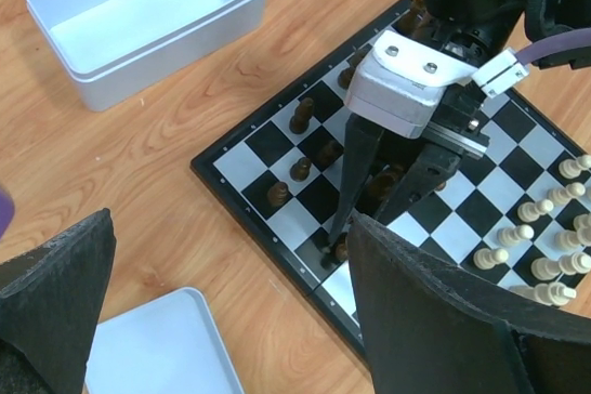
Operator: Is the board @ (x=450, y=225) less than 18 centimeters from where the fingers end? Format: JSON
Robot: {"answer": false}
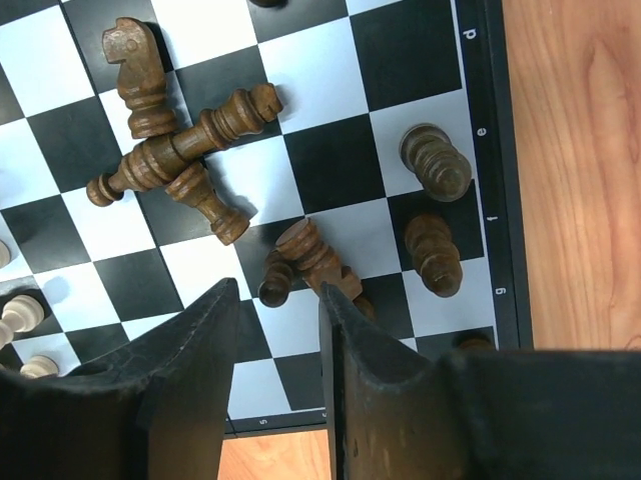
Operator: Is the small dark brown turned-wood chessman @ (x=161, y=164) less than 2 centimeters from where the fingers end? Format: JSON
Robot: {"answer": false}
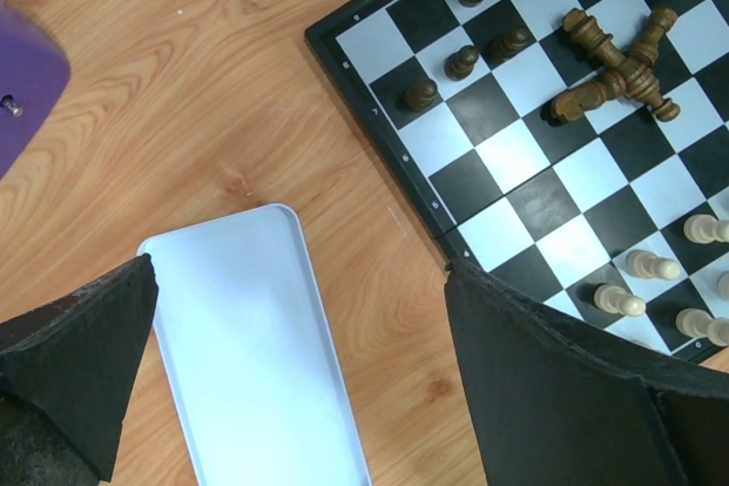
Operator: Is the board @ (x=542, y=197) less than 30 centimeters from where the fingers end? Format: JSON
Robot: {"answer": true}
